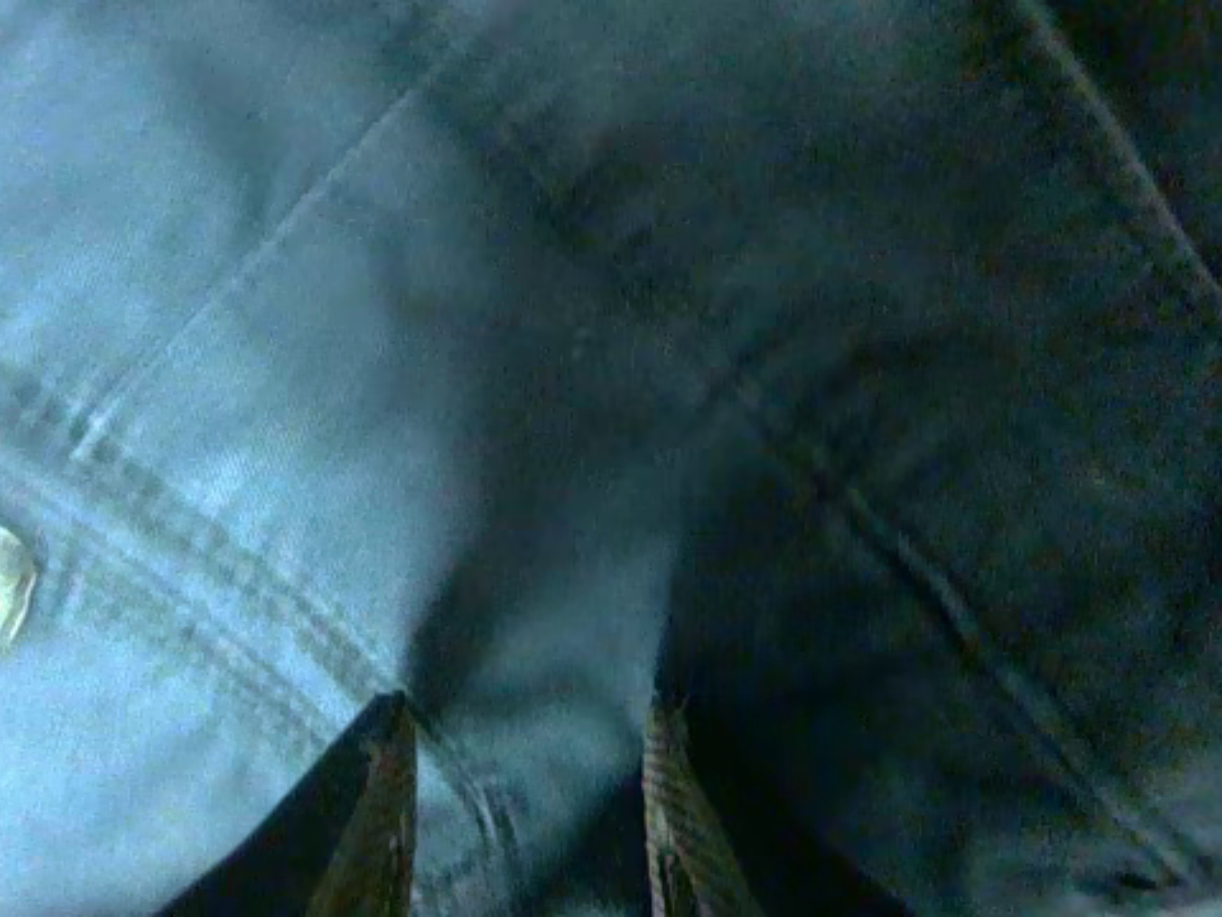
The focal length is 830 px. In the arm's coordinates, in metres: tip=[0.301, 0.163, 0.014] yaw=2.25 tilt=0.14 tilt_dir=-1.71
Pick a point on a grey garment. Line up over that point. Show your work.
Grey garment: pixel (467, 334)
Spot straight below the gripper: (528, 721)
Offset right in the picture ≈ -0.009 m
Offset up in the picture ≈ 0.047 m
Picture right, in the arm's axes = (cos(yaw), sin(yaw)) = (cos(2.25), sin(2.25)) = (-0.628, 0.778)
Picture up, in the arm's axes = (-sin(yaw), cos(yaw)) = (-0.778, -0.628)
Move = offset right × picture right + offset up × picture up = -0.009 × (-0.628, 0.778) + 0.047 × (-0.778, -0.628) = (-0.031, -0.037) m
Target = tip + move = (0.301, 0.163) + (-0.031, -0.037) = (0.270, 0.126) m
Length of the move = √((-0.031)² + (-0.037)²) = 0.048 m
Already lined up (within 0.02 m)? 0.048 ≥ 0.02, so no
